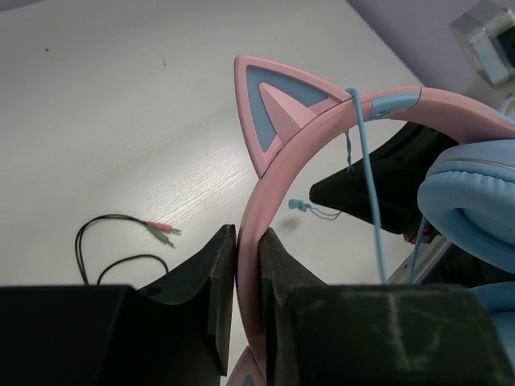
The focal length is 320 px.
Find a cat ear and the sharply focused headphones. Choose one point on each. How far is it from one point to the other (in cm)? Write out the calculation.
Cat ear: pixel (279, 98), depth ≈ 13.6 cm
Sharply focused headphones: pixel (292, 112), depth ≈ 13.6 cm
Offset across the image ≈ 0.8 cm
Depth offset = 13.6 − 13.6 = 0.0 cm
Total distance = √(offset across the image² + depth offset²) = √(0.8² + 0.0²) = 0.8 cm
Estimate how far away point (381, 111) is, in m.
0.14
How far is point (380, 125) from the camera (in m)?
0.60
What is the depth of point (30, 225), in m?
0.39
